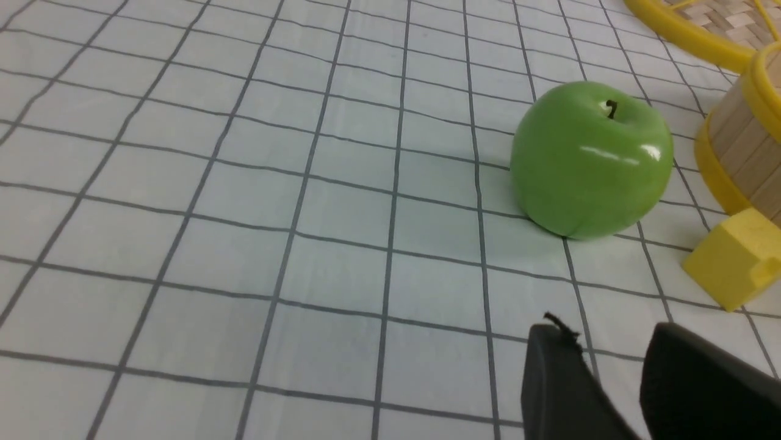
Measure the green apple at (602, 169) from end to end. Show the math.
Physical size ≈ 7.7 cm
Opposite edges: (517, 128), (659, 197)
Size in the image = √((659 − 517)² + (197 − 128)²) = 158 px
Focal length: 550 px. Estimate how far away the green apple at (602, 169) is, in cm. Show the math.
Distance = focal length × physical size / size in the image = 550 × 7.7 / 158 = 26.8 cm
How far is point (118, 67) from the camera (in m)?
0.316
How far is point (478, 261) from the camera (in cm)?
27.4
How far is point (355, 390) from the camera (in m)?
0.214
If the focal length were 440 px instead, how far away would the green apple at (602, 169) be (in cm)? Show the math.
Distance = focal length × physical size / size in the image = 440 × 7.7 / 158 = 21.4 cm
